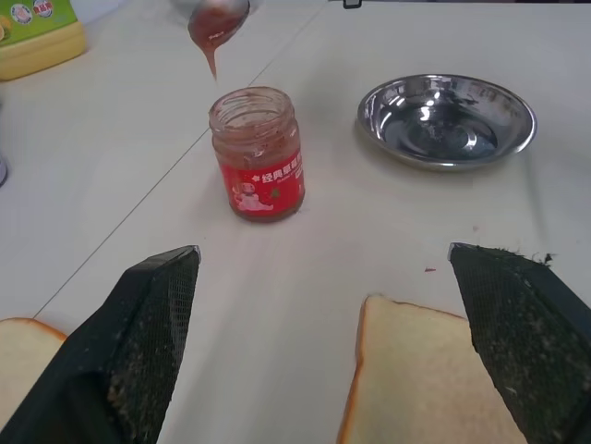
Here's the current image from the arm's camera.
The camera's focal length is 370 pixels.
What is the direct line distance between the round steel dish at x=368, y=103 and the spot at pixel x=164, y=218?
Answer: Close to 20.2 cm.
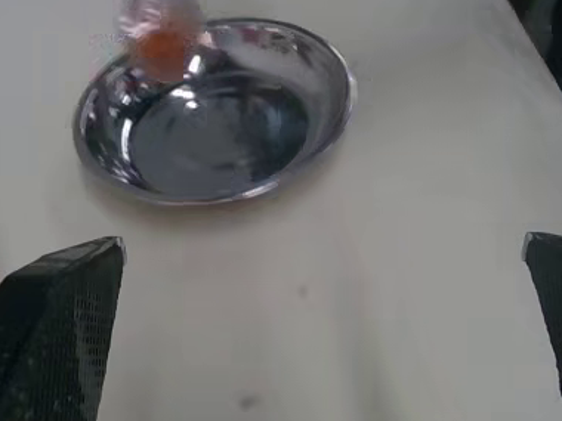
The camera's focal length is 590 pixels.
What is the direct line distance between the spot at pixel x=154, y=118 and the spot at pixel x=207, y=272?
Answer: Close to 10.5 cm.
